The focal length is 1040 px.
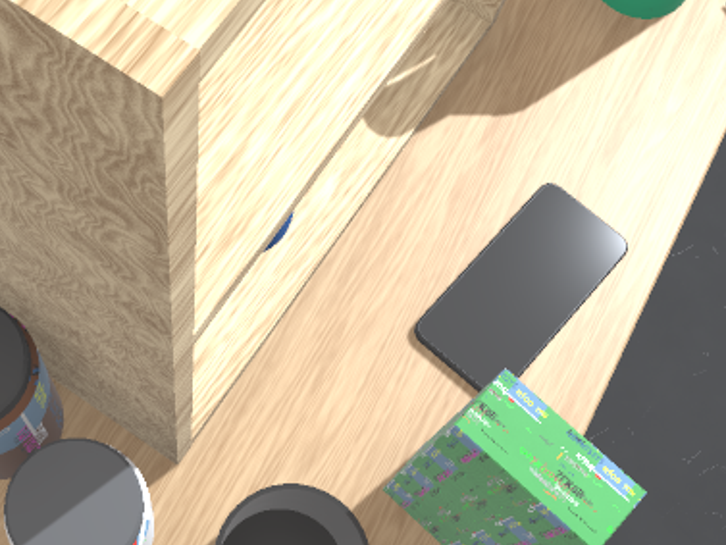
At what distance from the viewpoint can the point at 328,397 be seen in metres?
0.648

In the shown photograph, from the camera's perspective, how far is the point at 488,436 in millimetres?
470

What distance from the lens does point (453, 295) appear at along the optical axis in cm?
67.7

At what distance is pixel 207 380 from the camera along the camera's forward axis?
625 mm

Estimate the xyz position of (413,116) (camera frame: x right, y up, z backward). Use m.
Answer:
(0.032, 0.103, -0.713)

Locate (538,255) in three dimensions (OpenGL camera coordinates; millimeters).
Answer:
(112, 10, -697)

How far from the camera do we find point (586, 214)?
0.713m

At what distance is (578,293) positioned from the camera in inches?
27.23

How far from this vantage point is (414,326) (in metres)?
0.672

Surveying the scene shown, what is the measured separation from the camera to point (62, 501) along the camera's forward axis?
505 mm

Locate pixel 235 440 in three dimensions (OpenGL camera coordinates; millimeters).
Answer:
(-77, -103, -628)

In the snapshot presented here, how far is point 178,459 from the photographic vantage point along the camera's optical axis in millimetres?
601
